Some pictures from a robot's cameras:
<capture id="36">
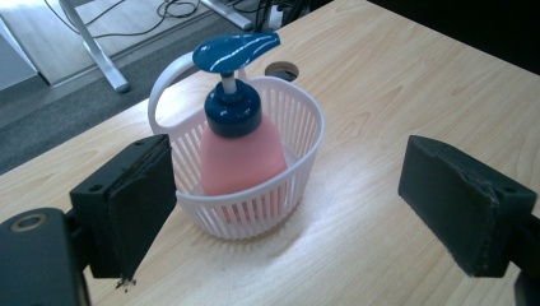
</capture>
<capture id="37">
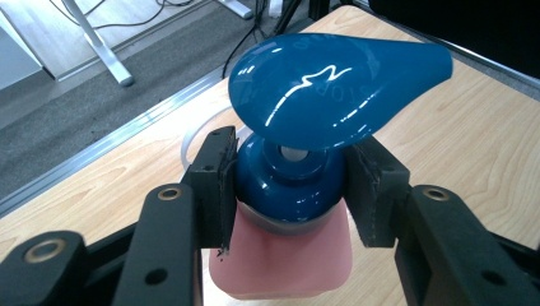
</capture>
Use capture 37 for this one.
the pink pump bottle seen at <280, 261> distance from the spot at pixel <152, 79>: 1.46 meters.
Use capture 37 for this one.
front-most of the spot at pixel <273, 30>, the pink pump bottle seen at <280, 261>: The pink pump bottle seen at <280, 261>.
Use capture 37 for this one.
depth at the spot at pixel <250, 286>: 0.11 meters.
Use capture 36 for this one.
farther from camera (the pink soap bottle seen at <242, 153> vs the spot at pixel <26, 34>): The spot at pixel <26, 34>.
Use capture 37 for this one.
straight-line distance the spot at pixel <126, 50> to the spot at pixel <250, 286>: 1.70 meters.
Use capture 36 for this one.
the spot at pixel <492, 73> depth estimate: 0.38 meters.
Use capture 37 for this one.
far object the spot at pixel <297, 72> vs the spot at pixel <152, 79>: The spot at pixel <152, 79>.
